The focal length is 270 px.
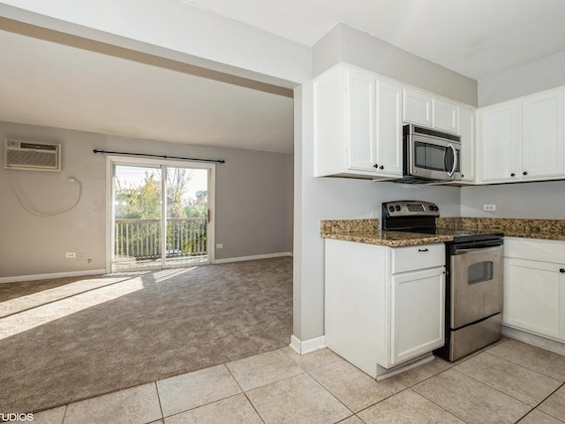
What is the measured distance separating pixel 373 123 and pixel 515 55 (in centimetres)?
161

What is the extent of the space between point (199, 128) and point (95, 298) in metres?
2.86

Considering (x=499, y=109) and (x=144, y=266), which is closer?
(x=499, y=109)

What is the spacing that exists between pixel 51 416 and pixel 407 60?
11.8 feet

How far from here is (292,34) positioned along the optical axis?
7.13 feet

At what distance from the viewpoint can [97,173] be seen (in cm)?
460

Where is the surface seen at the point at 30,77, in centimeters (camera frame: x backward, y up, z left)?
(-266, 136, 256)

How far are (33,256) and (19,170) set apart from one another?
1367mm

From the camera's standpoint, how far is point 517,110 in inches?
105

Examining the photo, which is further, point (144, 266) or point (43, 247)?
point (144, 266)

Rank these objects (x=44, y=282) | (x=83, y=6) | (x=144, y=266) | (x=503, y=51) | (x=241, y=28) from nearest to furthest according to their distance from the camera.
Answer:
1. (x=83, y=6)
2. (x=241, y=28)
3. (x=503, y=51)
4. (x=44, y=282)
5. (x=144, y=266)

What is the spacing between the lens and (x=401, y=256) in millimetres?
1830

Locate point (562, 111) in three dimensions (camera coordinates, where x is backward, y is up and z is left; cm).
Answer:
(-241, 85, -236)

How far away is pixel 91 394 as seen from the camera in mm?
1665

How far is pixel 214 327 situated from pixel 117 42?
2454mm

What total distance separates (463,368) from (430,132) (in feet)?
6.23

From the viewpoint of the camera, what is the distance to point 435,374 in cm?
196

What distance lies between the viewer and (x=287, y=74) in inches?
87.1

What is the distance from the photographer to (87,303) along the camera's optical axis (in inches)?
128

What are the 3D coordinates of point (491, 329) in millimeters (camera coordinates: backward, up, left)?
(-2405, -998, -1768)

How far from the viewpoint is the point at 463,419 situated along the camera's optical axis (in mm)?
1545

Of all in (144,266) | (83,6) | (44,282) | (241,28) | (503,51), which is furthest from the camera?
(144,266)
